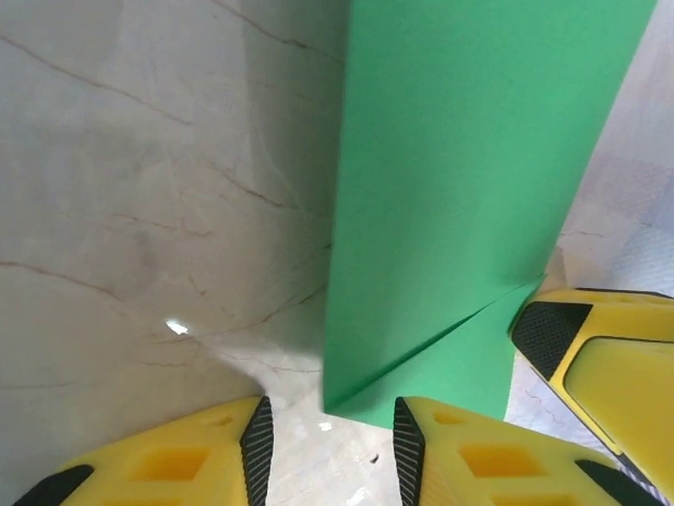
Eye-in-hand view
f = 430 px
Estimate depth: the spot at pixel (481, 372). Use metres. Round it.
Around 0.14 metres.

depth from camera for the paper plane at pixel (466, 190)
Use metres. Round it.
Close to 0.10 metres.

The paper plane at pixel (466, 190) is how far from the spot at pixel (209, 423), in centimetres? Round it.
Around 7 centimetres, point to point.

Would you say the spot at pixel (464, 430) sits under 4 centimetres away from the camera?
no

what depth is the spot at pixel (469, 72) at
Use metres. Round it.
Roughly 0.08 metres from the viewpoint.

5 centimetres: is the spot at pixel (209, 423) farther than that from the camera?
yes

